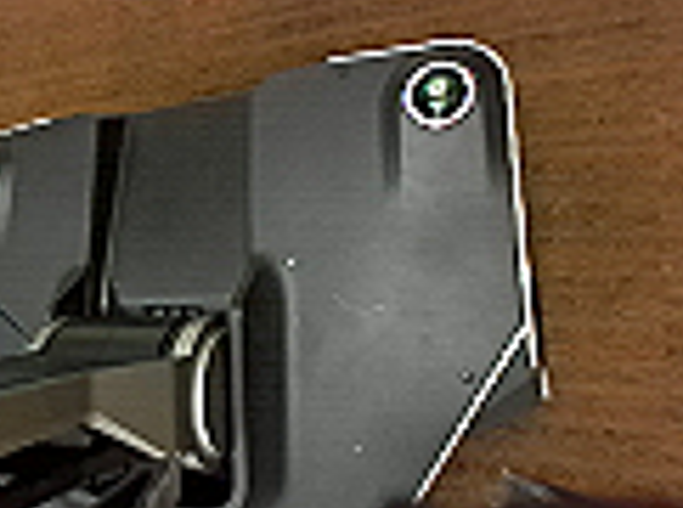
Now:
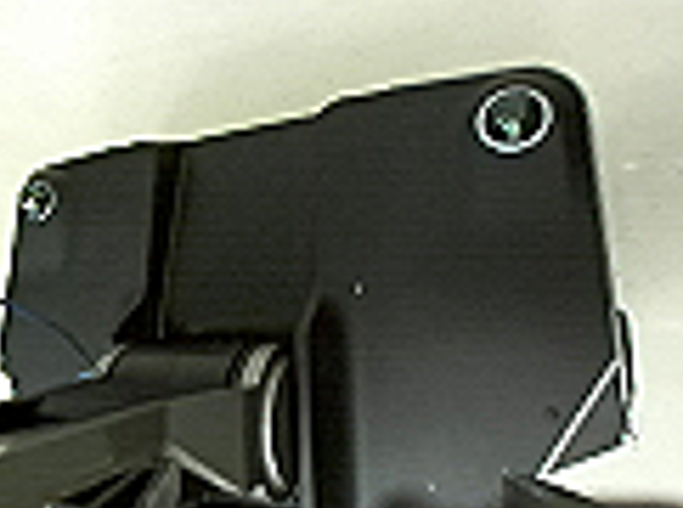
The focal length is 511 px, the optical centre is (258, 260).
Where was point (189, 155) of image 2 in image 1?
[132, 126]
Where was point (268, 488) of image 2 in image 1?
[199, 455]
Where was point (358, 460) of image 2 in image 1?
[289, 424]
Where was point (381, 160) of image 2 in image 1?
[315, 134]
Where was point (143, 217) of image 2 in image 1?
[84, 189]
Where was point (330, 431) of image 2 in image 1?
[262, 398]
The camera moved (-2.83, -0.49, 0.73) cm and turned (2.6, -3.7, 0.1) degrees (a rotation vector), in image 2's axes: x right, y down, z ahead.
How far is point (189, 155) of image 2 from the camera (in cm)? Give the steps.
In image 1: (132, 126)
Lens distortion: small
Without the rotation = (132, 126) rotated by (-2.6, 3.7, -0.1) degrees = (167, 152)
Disparity in x = 167 - 189 = -22 px
Pixels from centre = 167 - 258 = -91 px
Depth = (focal length * move right - pixels from centre * move ahead) / disparity = (511 * (-2.83) - (-91) * 0.73) / (-22) = (-1446.13 - (-66.43)) / (-22) = -1379.7 / (-22) = 62.7 cm
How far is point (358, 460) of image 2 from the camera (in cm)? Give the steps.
In image 1: (289, 424)
Lens distortion: small
Without the rotation = (289, 424) rotated by (-2.6, 3.7, -0.1) degrees = (323, 451)
Disparity in x = 323 - 358 = -35 px
Pixels from centre = 323 - 258 = 65 px
Depth = (focal length * move right - pixels from centre * move ahead) / disparity = (511 * (-2.83) - 65 * 0.73) / (-35) = (-1446.13 - 47.45) / (-35) = -1493.58 / (-35) = 42.7 cm
